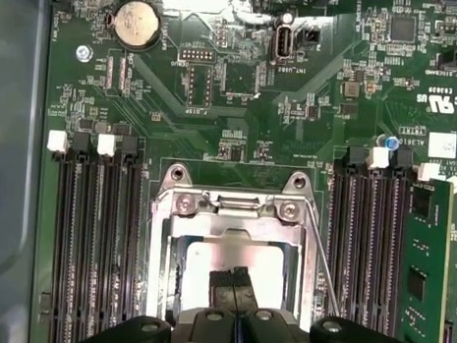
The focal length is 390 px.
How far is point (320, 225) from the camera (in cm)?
17.7
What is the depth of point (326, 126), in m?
0.180
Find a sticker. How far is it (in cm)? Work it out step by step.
Location: (442, 143)
Edges: (428, 145), (456, 145)
Size in the image = 456 - 428 = 28 px
Actual size ≈ 1.3 cm
Depth = focal length * actual size / size in the image = 390 * 1.3 / 28 = 18.1 cm
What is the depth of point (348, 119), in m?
0.180
